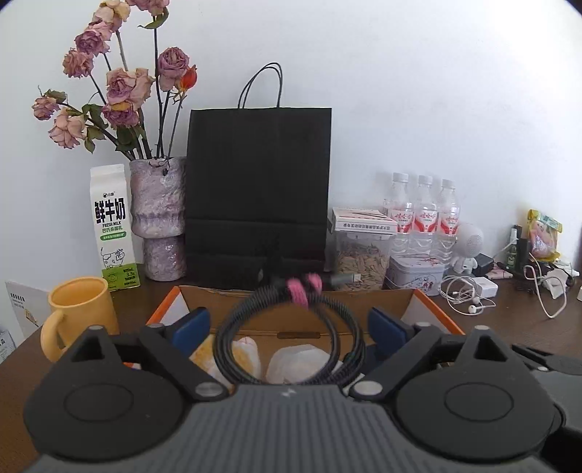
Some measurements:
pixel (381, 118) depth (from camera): 51.9 centimeters
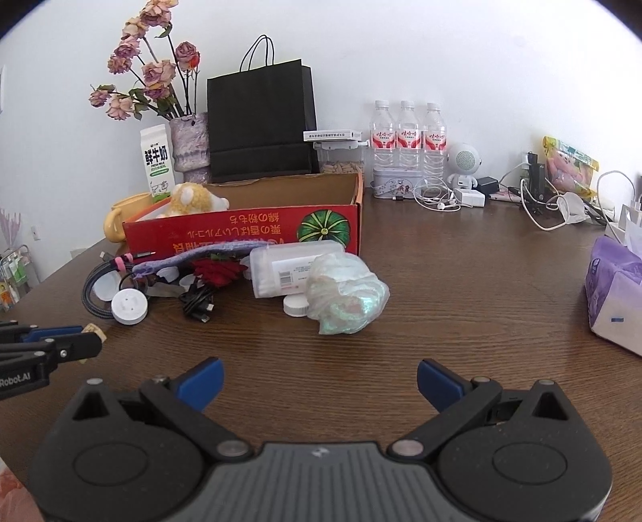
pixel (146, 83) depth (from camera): 47.9 centimeters
